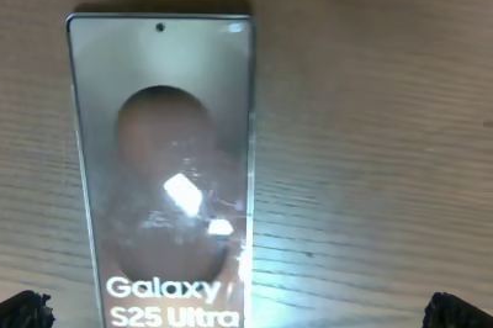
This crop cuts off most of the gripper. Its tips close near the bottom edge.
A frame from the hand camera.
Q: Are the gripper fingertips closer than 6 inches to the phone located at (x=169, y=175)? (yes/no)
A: Yes.
